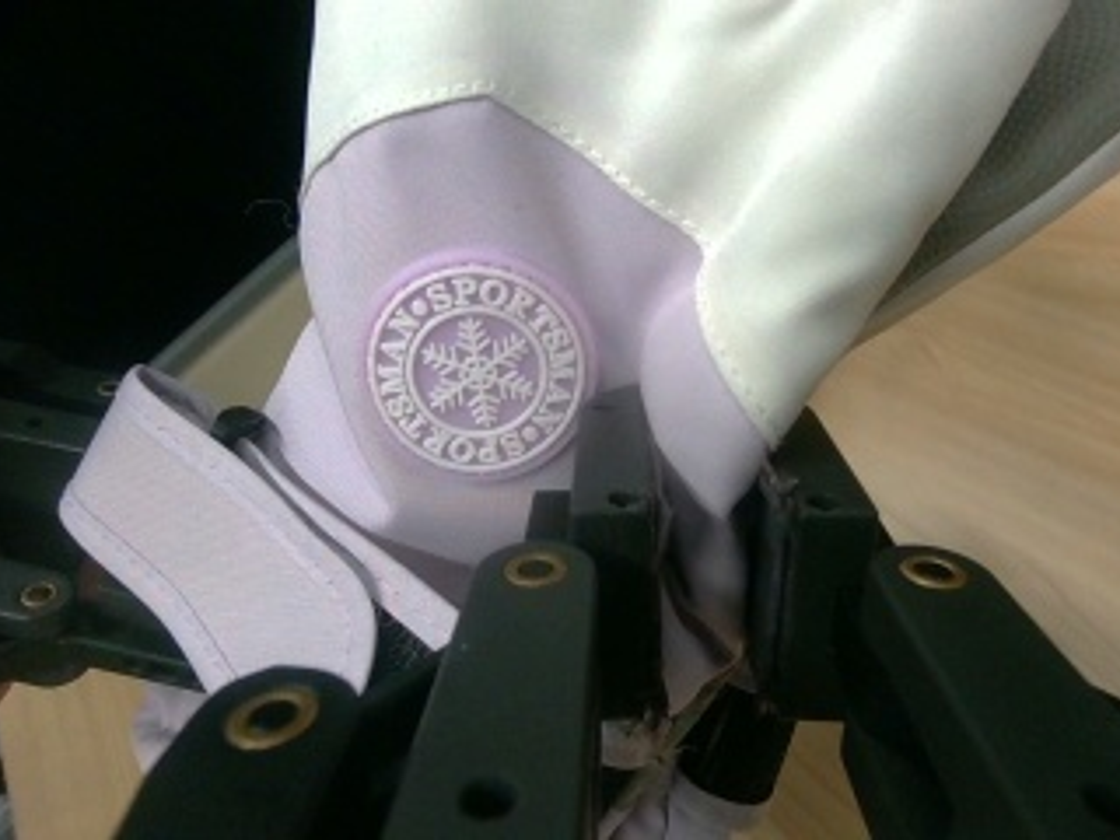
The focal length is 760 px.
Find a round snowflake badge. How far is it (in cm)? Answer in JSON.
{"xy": [481, 372], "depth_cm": 9.2}
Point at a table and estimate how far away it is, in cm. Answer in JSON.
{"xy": [1100, 404], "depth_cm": 27.0}
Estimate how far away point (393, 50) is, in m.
0.087
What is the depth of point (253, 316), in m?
0.369
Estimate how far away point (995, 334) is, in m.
0.302
